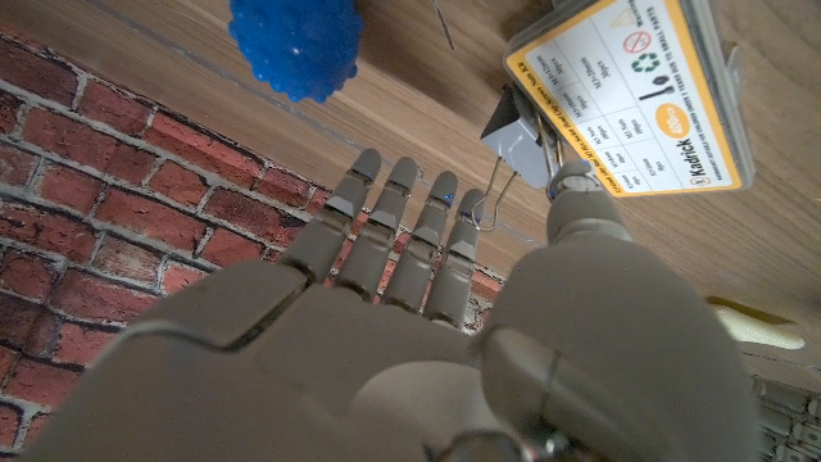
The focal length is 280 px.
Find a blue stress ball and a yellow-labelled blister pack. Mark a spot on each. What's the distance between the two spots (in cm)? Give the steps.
Blue stress ball: pixel (298, 46), depth ≈ 12.7 cm
Yellow-labelled blister pack: pixel (638, 87), depth ≈ 12.1 cm
Gap across the image ≈ 14.8 cm
Depth gap = 12.7 - 12.1 = 0.6 cm
Distance = √(gap across the image² + depth gap²) = √(14.8² + 0.6²) = 14.8 cm
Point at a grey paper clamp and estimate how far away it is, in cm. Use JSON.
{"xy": [516, 135], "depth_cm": 14.6}
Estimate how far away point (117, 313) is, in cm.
45.9
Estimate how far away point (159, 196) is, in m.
0.48
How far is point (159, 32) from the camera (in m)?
0.26
